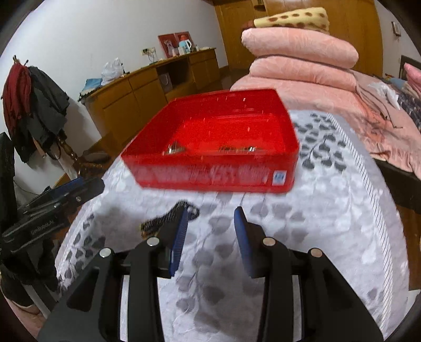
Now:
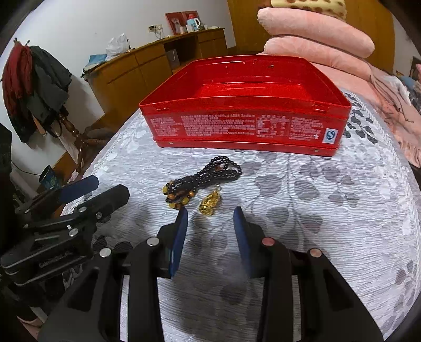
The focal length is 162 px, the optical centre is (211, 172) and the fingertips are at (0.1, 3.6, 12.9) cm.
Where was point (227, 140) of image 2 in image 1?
[192, 184]
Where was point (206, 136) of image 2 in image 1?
[175, 181]
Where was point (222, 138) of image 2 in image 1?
[189, 183]
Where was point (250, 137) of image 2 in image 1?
[211, 182]
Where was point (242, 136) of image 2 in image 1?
[204, 181]
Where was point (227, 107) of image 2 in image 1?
[190, 161]
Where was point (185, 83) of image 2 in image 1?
[164, 124]
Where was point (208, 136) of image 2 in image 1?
[177, 181]
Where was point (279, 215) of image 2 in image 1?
[224, 250]
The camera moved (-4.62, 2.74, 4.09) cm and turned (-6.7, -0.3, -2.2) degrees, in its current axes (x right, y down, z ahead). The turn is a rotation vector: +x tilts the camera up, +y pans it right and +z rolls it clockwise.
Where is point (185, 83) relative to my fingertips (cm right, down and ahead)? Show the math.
In image 1: (164, 124)
Lens distortion: large, but it mostly cancels out here
Corrected for the turn = (164, 124) rotated by (6.7, 0.3, 2.2) degrees = (165, 101)
Shift in x = 165 - 185 = -20 px
Pixels from centre = 165 - 211 = -46 px
Depth = (focal length * move right - pixels from centre * move ahead) / shift = (162 * (-4.62) - (-46) * 4.09) / (-20) = (-748.44 - (-188.14)) / (-20) = -560.3 / (-20) = 28.0 cm
Right of the camera ≈ -5.1 cm
Down from the camera ≈ -17.4 cm
From the fingertips = (right, down, depth) - fingertips = (-5.1, -17.4, 28.0) - (0.1, 3.6, 12.9) = (-5.2, -21.0, 15.1) cm
Between the fingers? no
